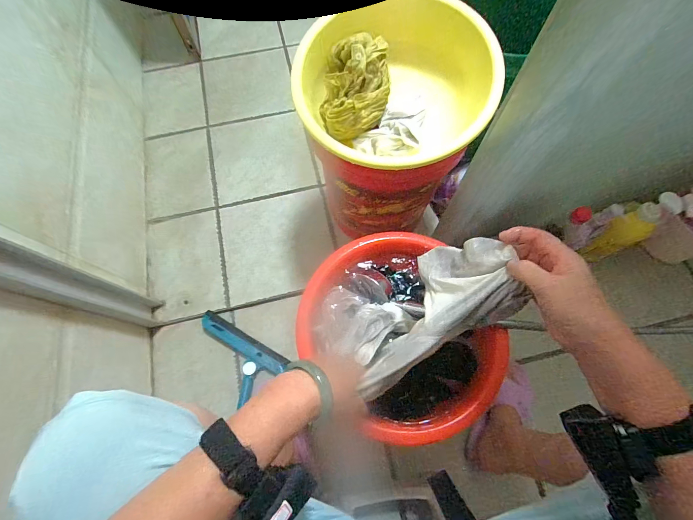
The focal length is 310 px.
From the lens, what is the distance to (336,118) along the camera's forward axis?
531mm

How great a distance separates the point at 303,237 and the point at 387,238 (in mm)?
357

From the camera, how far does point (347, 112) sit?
527mm

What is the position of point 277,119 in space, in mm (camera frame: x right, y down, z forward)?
(-215, -438, 973)

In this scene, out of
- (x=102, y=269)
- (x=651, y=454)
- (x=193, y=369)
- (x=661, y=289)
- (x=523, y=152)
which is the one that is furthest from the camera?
(x=661, y=289)

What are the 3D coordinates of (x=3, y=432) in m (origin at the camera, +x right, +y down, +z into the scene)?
(-0.430, 0.216, 0.392)

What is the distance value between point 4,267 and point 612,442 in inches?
28.33

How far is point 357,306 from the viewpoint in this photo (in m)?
0.525

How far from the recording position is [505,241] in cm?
34.4

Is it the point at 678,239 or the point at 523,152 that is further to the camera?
the point at 678,239

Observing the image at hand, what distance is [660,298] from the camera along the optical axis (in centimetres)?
83.1

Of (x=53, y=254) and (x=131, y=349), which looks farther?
(x=131, y=349)

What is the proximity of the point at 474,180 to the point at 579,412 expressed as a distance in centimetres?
36.9

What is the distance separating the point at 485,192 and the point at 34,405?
78.3 centimetres

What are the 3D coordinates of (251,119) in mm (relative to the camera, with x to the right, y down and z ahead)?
(-302, -447, 992)

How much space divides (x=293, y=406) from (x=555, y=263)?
288mm

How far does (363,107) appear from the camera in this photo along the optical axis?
0.533 m

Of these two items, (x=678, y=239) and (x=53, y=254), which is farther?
(x=678, y=239)

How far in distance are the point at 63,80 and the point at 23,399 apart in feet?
2.126

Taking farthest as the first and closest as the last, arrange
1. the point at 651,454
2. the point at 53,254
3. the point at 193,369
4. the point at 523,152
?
the point at 193,369, the point at 53,254, the point at 523,152, the point at 651,454

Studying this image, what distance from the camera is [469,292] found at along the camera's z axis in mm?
357

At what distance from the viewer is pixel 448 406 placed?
17.79 inches

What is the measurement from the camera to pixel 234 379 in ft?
2.377
